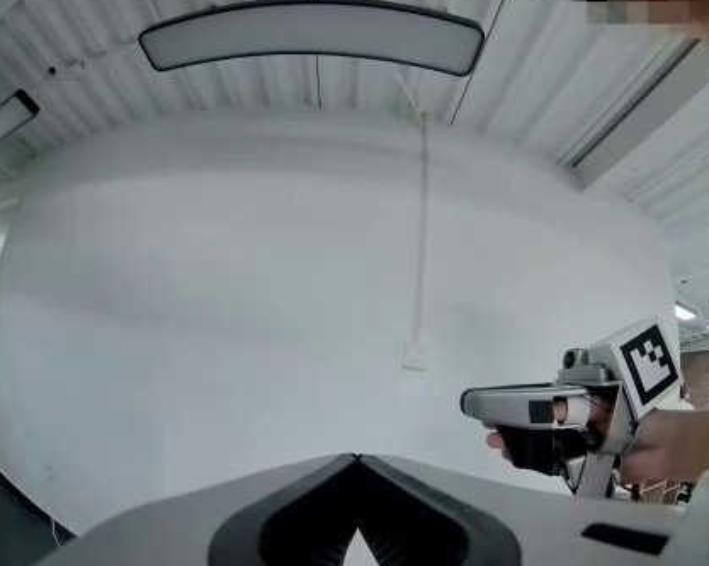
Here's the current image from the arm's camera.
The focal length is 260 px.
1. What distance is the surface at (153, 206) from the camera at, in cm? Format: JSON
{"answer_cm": 112.4}
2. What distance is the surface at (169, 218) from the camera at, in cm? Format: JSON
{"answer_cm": 109.7}
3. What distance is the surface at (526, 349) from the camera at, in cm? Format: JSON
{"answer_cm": 93.0}
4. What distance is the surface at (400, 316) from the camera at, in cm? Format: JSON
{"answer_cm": 96.1}
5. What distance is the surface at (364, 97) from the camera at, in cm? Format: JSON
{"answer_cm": 129.1}
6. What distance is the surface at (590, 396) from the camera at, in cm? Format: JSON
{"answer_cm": 15.6}
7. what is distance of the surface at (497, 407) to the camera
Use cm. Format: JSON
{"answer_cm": 18.1}
